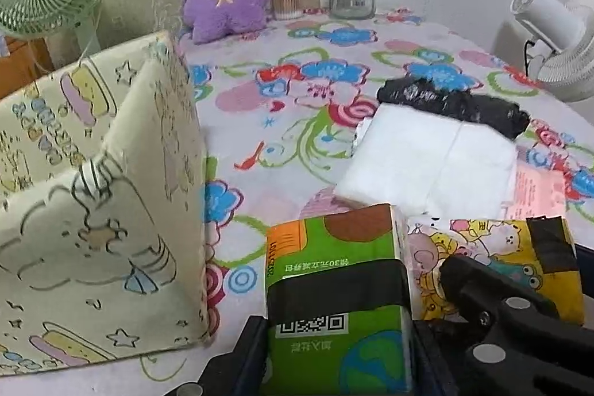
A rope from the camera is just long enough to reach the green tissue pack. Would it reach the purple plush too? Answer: no
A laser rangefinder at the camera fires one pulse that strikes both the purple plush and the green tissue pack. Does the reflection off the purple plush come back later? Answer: yes
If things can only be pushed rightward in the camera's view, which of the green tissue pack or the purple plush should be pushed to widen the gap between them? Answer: the green tissue pack
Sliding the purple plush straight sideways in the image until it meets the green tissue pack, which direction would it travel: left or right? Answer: right
